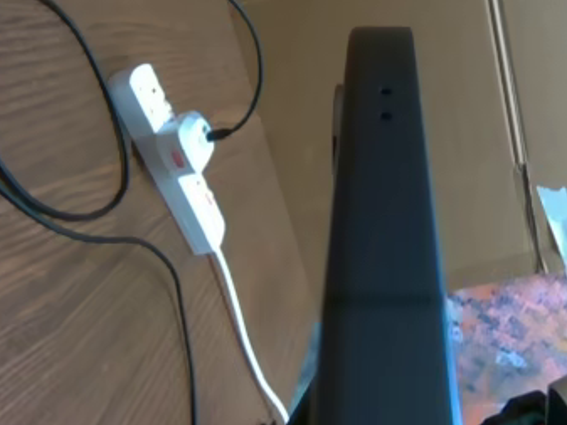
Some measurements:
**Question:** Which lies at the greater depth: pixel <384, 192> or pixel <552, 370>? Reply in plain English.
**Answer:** Pixel <552, 370>, I'd say.

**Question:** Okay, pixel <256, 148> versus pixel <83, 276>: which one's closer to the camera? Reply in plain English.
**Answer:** It's pixel <83, 276>.

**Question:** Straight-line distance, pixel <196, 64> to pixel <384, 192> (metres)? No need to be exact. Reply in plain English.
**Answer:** My estimate is 0.70 m.

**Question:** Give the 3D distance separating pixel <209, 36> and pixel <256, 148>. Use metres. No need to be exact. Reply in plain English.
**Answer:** I get 0.20 m.

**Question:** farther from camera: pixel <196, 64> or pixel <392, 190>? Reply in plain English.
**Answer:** Pixel <196, 64> is more distant.

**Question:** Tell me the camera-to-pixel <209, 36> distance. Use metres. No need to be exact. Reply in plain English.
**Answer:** 0.82 m or so.

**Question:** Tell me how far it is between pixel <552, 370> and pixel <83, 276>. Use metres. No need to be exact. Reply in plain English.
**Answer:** Roughly 1.00 m.

